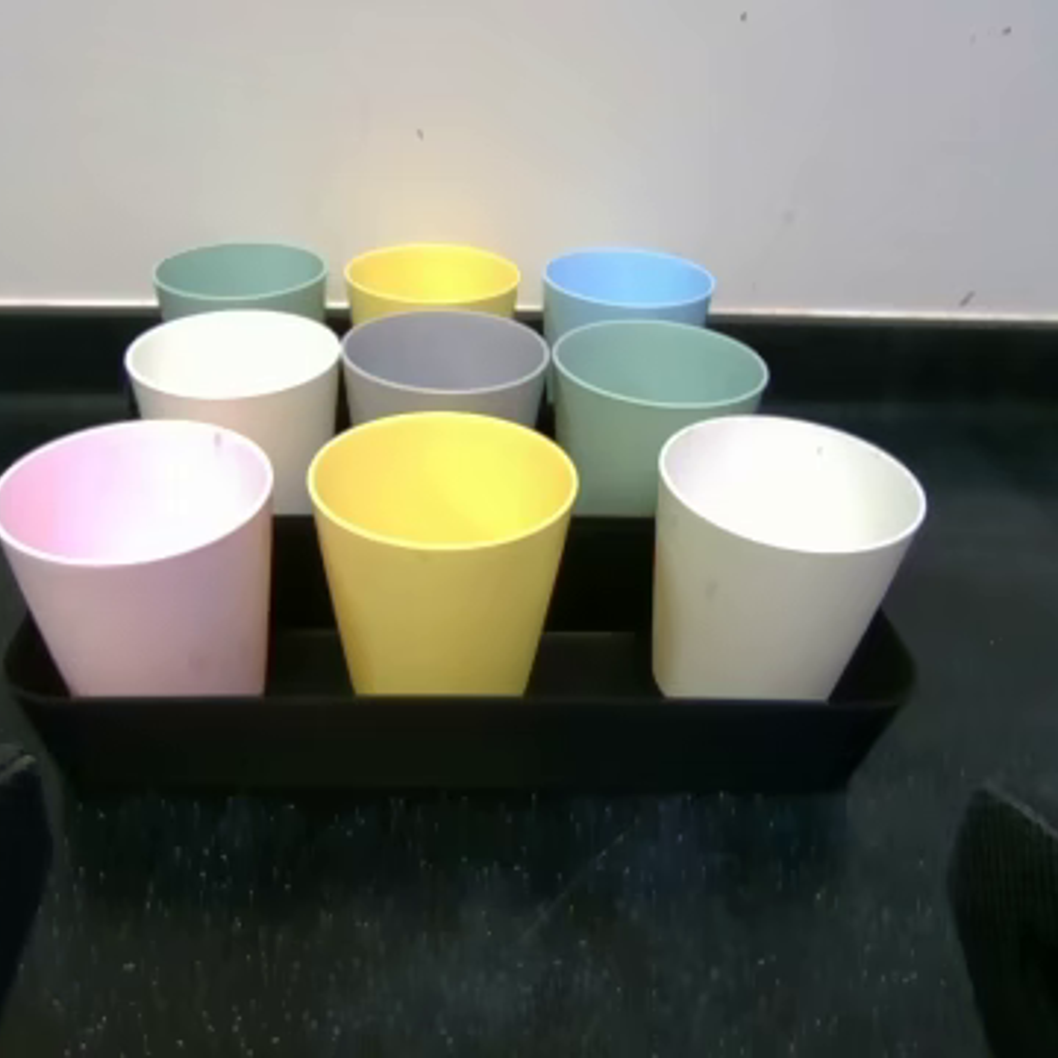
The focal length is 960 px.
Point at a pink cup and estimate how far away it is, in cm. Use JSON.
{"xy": [127, 509], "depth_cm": 29.7}
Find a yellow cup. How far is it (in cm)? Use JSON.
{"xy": [442, 486], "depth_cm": 31.6}
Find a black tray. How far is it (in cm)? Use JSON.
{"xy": [592, 733], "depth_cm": 28.2}
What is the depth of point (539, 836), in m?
0.28
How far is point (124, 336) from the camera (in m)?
0.52
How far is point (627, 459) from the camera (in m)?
0.35
